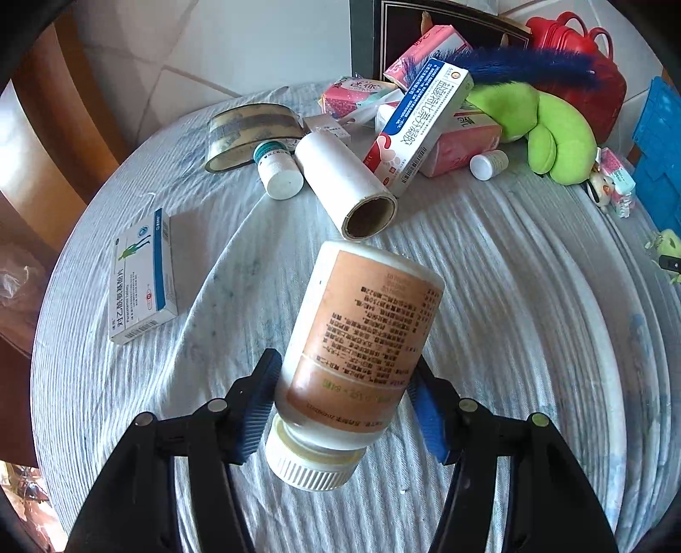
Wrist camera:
the spot at pixel (311, 229) z-depth ... 20.3cm.
the spot at pixel (251, 326) camera distance ... 16.8cm.
range to the spot at pixel (285, 67) ... 34.3cm.
